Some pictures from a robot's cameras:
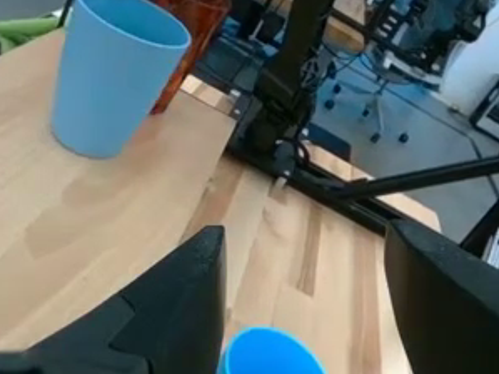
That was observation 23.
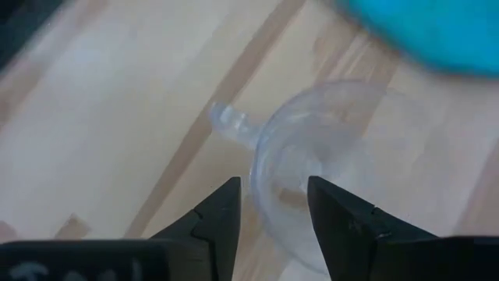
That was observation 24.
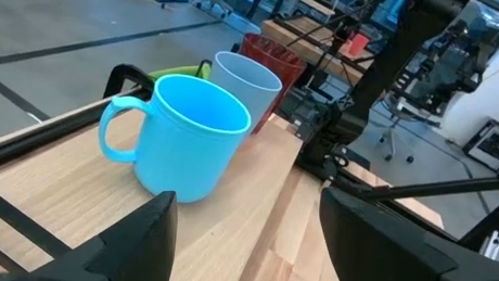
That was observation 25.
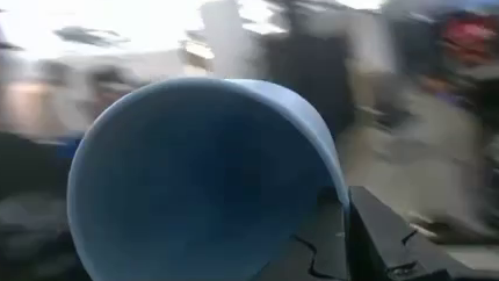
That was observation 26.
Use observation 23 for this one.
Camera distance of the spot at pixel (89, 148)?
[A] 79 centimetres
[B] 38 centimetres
[B]
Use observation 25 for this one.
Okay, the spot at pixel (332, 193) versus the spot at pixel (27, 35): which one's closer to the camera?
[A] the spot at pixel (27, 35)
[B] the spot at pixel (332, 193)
[B]
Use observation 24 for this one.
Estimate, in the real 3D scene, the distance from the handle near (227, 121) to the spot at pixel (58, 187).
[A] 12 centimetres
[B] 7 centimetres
[A]
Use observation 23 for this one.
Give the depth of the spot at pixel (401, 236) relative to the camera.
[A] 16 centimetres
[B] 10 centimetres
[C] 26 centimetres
[B]
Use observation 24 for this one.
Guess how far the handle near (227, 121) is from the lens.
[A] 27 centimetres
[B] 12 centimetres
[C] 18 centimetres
[C]
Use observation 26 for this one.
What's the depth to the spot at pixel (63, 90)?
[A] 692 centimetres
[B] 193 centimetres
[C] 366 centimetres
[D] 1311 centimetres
[C]
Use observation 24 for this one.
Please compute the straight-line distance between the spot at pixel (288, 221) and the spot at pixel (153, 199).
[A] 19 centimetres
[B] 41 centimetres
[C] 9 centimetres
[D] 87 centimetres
[C]
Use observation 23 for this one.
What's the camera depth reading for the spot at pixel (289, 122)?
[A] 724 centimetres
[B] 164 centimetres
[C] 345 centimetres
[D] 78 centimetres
[D]
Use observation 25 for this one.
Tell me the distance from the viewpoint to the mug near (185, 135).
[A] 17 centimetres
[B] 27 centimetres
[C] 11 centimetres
[B]
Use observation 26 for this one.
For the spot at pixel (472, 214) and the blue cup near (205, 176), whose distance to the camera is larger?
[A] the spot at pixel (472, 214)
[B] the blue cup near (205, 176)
[A]
